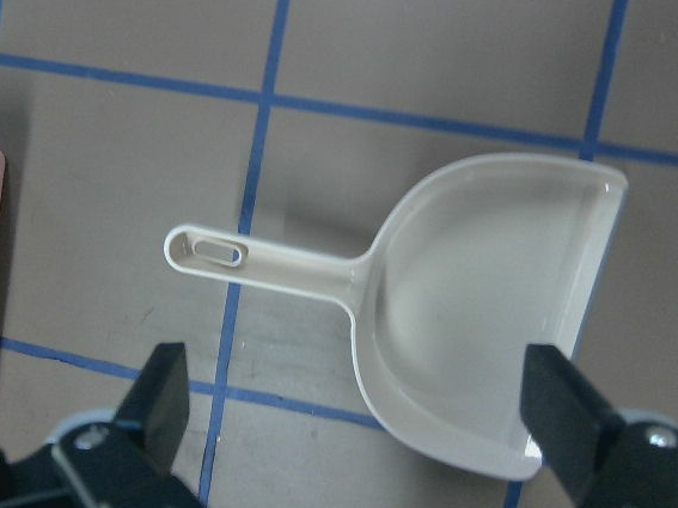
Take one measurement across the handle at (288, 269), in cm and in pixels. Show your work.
Real span ~ 15.7 cm
Opposite edges: (165, 238), (363, 289)
Apparent span = sqrt((363 - 165)**2 + (289 - 238)**2) = 204 px
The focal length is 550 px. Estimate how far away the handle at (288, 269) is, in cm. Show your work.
Depth = focal length * real span / apparent span = 550 * 15.7 / 204 = 42.3 cm
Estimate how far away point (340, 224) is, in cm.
42.7
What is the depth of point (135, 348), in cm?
44.7
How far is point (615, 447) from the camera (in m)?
0.098
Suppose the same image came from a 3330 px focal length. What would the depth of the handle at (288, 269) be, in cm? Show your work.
Depth = focal length * real span / apparent span = 3330 * 15.7 / 204 = 256.3 cm
